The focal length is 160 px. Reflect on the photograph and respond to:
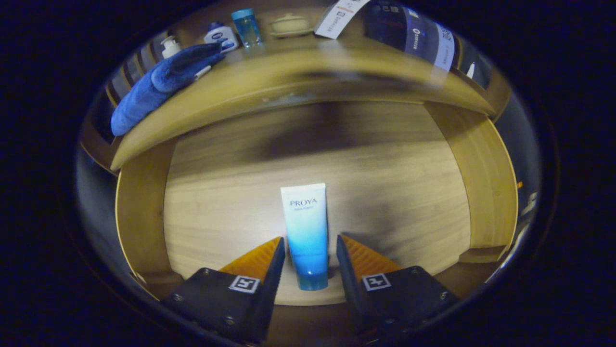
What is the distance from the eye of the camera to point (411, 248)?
147 mm

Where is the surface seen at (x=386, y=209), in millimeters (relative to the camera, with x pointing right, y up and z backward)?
(87, -40, -169)

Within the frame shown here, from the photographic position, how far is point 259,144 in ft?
0.693

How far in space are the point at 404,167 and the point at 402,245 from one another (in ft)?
0.375

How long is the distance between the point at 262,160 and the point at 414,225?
21.8 centimetres

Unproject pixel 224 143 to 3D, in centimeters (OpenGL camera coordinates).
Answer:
(-14.0, 6.7, -21.7)

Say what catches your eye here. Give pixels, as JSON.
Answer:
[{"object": "wooden countertop", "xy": [298, 72]}, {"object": "white pump bottle", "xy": [170, 46]}, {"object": "folded blue towel", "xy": [159, 86]}, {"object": "small white-and-blue bottle", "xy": [220, 34]}, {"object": "blue cup", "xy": [246, 26]}, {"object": "wooden drawer", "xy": [144, 217]}]

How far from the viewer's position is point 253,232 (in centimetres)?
16.7

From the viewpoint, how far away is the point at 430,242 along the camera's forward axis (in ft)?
0.479

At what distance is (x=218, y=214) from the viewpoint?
0.576 feet

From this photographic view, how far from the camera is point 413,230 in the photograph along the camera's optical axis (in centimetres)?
15.5

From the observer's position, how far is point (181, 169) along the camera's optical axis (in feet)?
0.673

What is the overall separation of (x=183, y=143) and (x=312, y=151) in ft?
0.847

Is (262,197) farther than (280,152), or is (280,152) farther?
(280,152)

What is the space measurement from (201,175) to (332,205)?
0.647 feet

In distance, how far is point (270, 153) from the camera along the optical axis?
8.06 inches

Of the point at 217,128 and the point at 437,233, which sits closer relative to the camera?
the point at 437,233
